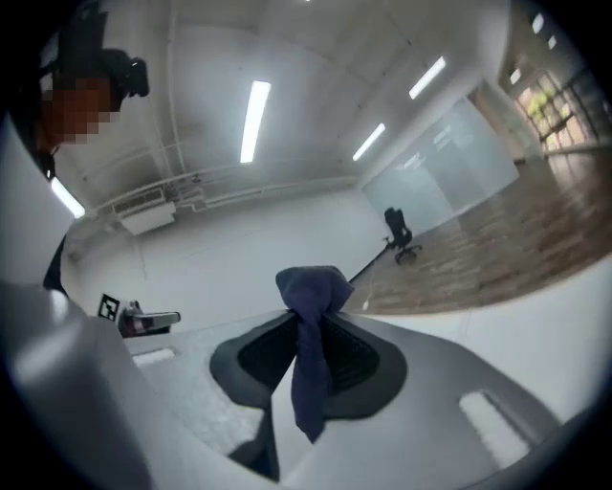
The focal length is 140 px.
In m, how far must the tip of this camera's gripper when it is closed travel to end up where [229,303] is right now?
2.648

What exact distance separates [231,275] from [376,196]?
4.510 meters

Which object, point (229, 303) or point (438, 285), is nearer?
point (438, 285)

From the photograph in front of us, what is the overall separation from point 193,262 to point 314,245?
243.4cm

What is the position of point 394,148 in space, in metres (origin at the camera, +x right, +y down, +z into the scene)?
(2.350, -2.607, 3.275)

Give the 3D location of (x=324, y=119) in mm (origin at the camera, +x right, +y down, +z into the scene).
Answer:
(317, -2764, 2650)

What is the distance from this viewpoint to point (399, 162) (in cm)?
333.7

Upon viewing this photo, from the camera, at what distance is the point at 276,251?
2.828m

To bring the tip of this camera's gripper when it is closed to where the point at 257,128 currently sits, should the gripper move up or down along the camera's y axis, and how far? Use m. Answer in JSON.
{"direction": "up", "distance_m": 1.419}

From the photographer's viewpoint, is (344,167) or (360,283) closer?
(360,283)

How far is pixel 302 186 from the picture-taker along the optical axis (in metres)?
3.198

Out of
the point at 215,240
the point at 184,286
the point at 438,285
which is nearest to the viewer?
the point at 438,285

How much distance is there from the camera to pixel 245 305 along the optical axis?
223.9cm

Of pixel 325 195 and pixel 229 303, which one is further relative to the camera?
pixel 325 195

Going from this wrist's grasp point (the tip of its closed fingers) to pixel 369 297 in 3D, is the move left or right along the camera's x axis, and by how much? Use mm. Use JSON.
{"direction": "right", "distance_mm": 957}

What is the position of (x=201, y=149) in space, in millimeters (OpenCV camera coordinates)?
(-1835, -1548, 1821)

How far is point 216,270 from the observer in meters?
2.233

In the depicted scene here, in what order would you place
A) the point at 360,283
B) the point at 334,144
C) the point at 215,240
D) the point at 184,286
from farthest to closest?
1. the point at 334,144
2. the point at 360,283
3. the point at 215,240
4. the point at 184,286

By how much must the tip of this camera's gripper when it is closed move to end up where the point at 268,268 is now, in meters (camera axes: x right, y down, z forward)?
(-0.795, 0.452, 2.531)

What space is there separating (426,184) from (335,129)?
275.7cm

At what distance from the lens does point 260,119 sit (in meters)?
1.313

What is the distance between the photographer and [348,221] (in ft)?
13.109

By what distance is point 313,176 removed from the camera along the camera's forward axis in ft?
12.699

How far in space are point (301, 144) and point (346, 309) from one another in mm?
3680

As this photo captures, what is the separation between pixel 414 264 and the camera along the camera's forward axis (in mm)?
2142

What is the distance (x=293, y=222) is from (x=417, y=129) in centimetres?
400.8

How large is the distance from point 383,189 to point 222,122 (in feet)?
14.227
